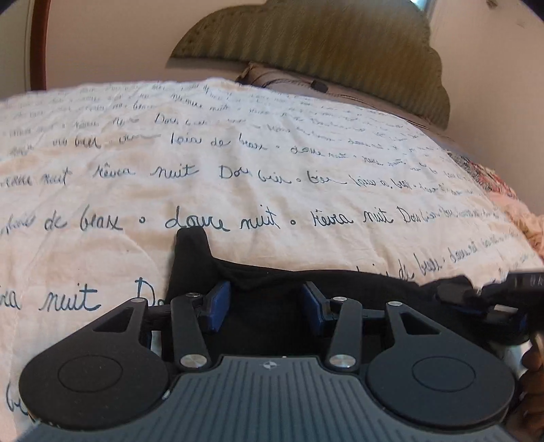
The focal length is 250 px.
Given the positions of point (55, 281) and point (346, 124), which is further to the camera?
point (346, 124)

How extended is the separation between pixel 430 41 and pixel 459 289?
1.99 metres

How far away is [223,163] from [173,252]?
0.11m

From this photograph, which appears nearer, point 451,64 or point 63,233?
point 63,233

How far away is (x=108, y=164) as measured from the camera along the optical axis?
0.19m

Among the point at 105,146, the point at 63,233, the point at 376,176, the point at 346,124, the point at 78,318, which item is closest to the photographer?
the point at 78,318

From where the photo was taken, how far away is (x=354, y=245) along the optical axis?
0.626ft

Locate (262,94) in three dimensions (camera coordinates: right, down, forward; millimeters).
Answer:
(-10, -273, 458)

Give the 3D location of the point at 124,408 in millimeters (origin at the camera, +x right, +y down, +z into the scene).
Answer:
(-32, 40, 39)

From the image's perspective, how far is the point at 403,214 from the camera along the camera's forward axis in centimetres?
24.8

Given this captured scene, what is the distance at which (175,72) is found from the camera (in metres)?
1.02

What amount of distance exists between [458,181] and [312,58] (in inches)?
43.08

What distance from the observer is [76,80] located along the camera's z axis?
83.9cm

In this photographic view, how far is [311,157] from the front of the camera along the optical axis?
0.941 feet

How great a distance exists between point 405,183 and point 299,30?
3.828 ft

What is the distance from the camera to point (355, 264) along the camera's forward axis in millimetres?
176

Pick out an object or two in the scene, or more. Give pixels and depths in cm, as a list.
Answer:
- script-printed bedspread (237, 163): 23.6 cm
- padded green headboard (323, 44): 107.0 cm
- black folded pants (265, 306): 12.8 cm

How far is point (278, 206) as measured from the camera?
203 millimetres
